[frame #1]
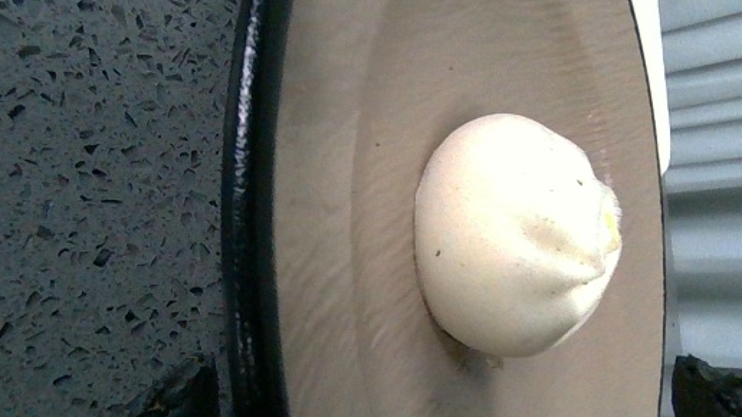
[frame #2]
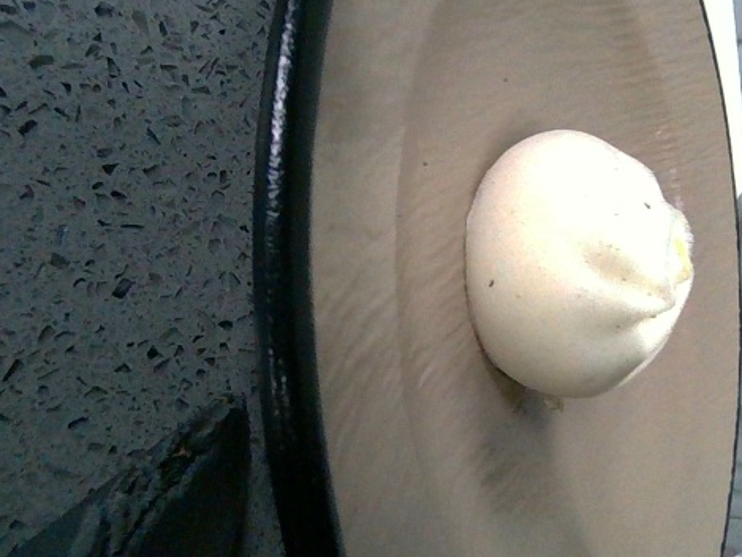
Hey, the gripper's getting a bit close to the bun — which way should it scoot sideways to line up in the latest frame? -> right
